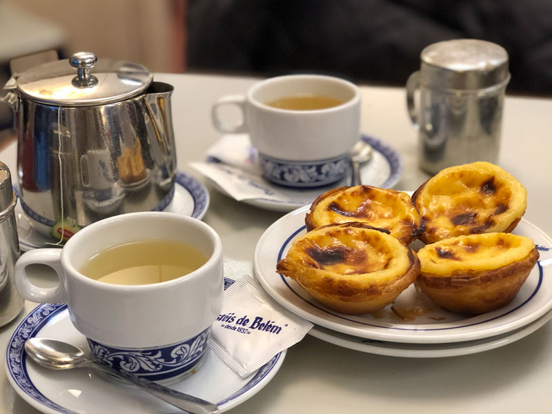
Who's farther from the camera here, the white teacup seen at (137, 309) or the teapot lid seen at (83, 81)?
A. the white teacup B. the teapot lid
B.

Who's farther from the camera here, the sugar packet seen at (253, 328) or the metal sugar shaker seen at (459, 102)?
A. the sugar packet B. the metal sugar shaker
B.

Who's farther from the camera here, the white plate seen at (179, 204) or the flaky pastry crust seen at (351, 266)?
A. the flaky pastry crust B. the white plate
B.

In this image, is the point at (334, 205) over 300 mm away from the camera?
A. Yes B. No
A.

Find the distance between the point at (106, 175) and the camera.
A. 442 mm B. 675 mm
B.

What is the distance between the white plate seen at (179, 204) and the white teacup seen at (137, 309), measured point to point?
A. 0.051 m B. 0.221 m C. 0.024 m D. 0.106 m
B.

